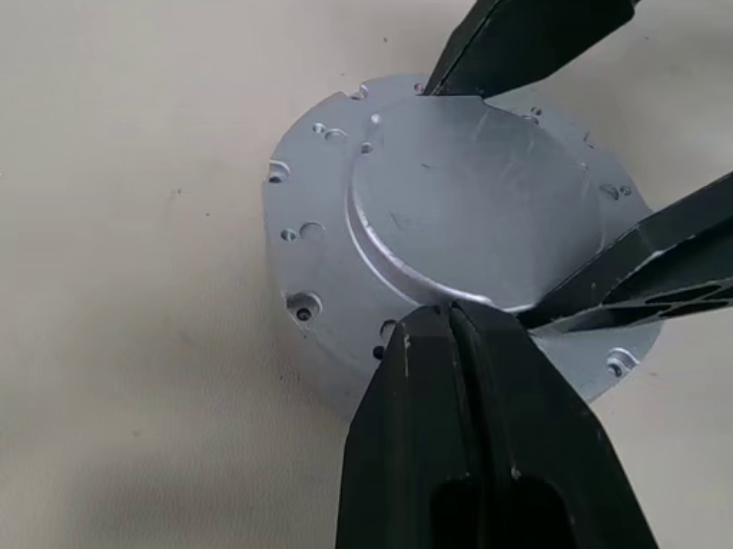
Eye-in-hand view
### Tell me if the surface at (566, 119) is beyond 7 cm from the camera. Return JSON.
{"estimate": true}

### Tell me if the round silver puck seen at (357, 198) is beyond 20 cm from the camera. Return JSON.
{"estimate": false}

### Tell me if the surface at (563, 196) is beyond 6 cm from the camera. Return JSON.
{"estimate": true}

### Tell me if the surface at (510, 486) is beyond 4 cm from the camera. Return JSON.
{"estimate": true}

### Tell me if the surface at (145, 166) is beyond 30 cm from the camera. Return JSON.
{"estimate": false}

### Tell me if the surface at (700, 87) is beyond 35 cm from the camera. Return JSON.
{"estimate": false}

